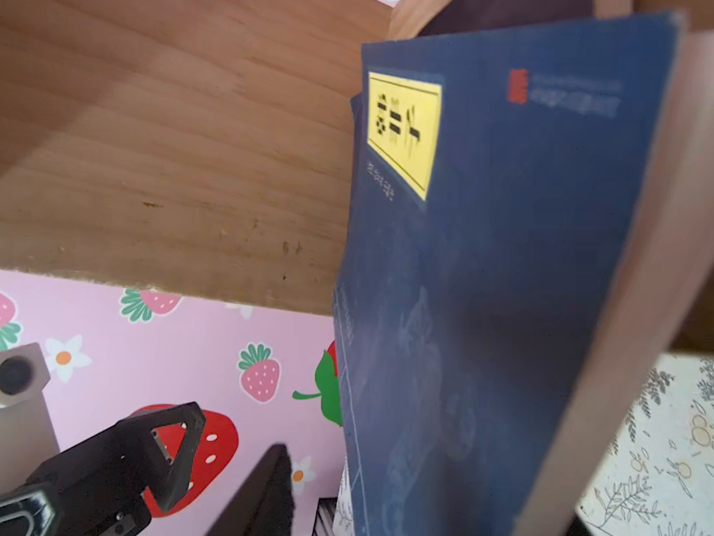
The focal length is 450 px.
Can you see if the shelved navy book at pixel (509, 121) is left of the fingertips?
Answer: no
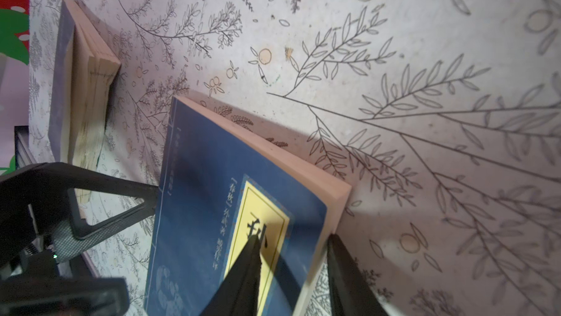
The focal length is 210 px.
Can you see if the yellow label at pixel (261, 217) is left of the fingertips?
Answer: yes
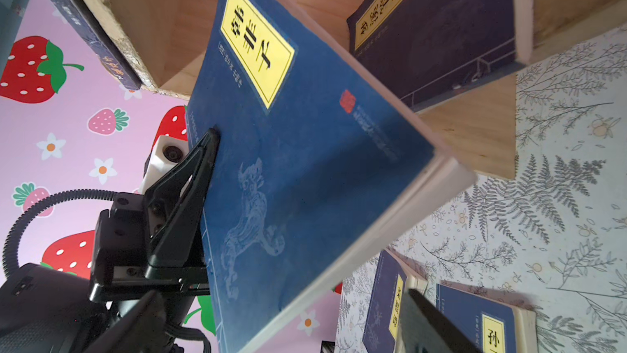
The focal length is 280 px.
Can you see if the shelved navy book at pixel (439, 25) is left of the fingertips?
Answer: no
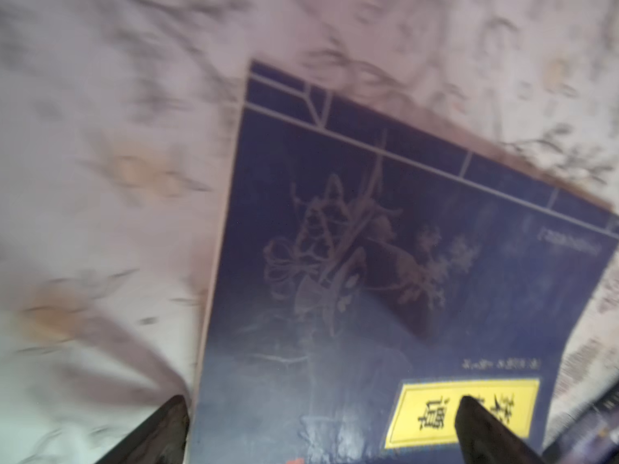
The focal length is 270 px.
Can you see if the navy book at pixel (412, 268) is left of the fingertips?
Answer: no
